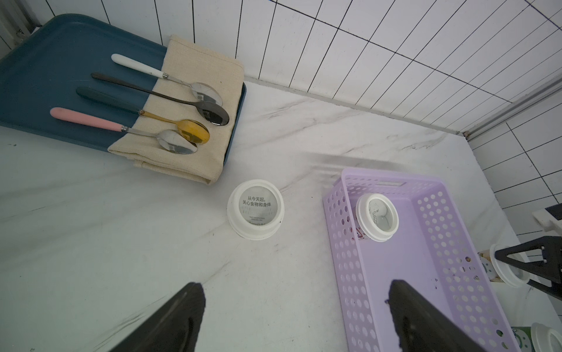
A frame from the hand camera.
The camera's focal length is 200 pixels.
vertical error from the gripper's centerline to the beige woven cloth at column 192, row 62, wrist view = up by 3.9 inches
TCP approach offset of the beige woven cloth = 13.7 inches
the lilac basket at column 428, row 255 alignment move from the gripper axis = right by 11.3 inches, down by 9.2 inches
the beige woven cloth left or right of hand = left
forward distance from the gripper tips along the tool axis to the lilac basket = 9.2 inches
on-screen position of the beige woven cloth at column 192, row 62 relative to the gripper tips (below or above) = above
